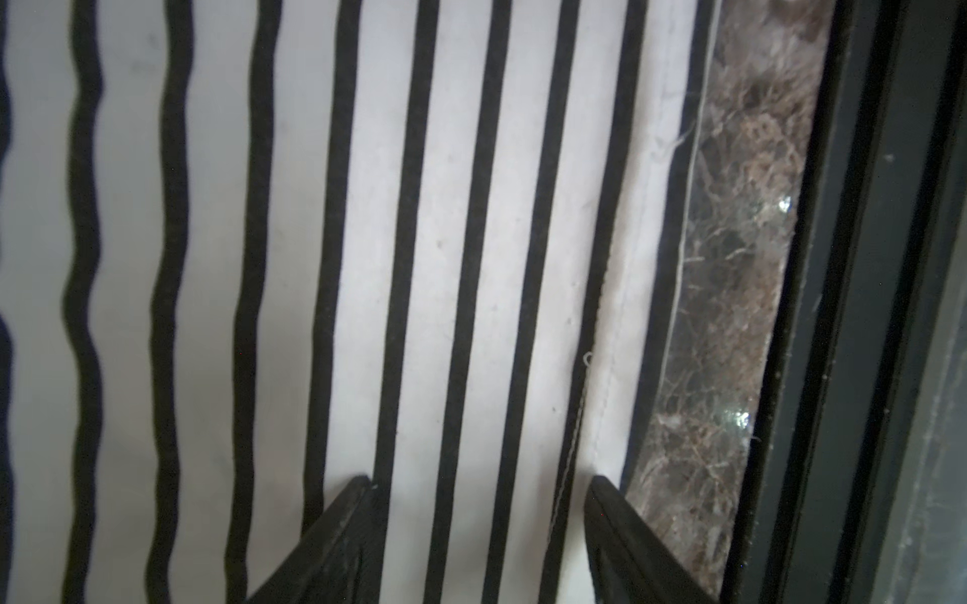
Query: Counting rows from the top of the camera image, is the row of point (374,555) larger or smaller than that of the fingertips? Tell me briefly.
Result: The row number is larger for point (374,555).
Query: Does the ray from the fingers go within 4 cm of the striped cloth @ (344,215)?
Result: No.
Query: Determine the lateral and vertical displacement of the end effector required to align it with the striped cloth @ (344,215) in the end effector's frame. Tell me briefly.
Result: Move 3.5 cm to the left and 6.7 cm up.
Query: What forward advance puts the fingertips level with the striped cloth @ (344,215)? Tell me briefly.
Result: 2.5 cm or so.
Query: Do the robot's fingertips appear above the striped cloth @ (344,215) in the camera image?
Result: No.
